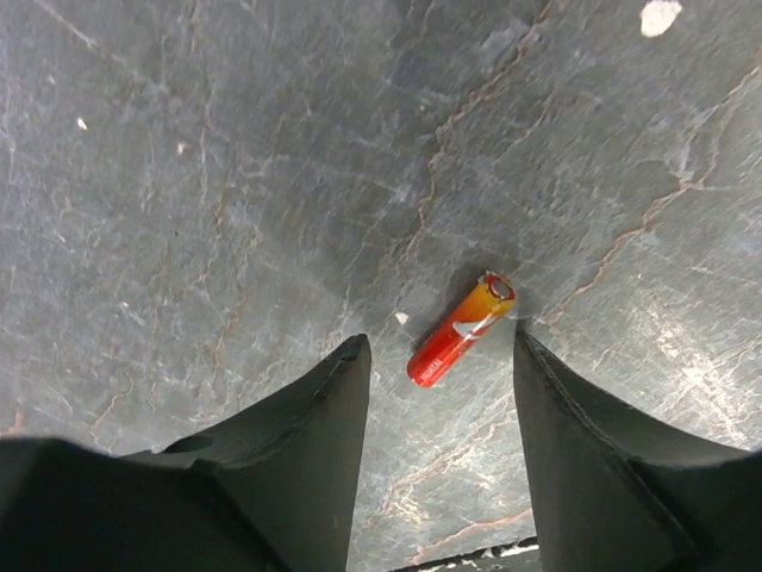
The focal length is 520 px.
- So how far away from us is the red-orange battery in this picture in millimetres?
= 137
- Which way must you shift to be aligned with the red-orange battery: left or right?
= right
